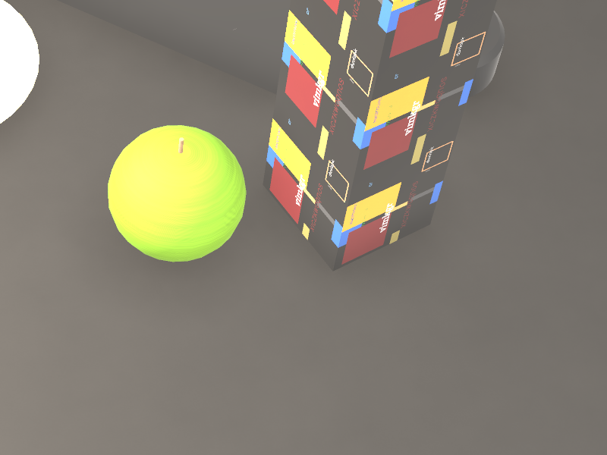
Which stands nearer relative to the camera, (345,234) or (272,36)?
(345,234)

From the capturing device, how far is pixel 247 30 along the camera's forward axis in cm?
91.1

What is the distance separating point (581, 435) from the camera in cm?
80.8

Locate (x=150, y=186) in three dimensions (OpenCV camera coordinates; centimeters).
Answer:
(-8.2, -2.2, 79.8)

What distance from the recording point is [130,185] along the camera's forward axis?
80.4 cm

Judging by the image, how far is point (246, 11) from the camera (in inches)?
35.45

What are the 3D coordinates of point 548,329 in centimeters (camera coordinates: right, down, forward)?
(14.0, 5.9, 85.0)

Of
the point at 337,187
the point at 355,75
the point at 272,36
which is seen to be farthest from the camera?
the point at 272,36

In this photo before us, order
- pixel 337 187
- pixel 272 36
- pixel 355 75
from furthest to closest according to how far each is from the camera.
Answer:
1. pixel 272 36
2. pixel 337 187
3. pixel 355 75

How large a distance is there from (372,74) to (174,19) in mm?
237

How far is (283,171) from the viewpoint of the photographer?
2.824 ft

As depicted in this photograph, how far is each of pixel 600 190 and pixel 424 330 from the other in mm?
164

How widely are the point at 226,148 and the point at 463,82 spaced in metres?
0.138

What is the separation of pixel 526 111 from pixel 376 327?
0.206m

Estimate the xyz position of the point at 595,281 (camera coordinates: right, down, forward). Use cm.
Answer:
(17.3, 3.2, 87.6)

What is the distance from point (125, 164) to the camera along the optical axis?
0.811 metres

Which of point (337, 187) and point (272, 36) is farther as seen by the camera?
point (272, 36)

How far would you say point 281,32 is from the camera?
2.950 feet

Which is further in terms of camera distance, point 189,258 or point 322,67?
point 189,258

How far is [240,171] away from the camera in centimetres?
82.8

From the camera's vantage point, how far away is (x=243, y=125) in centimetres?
92.0

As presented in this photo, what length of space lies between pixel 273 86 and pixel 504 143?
150mm

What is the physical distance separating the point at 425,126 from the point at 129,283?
189mm
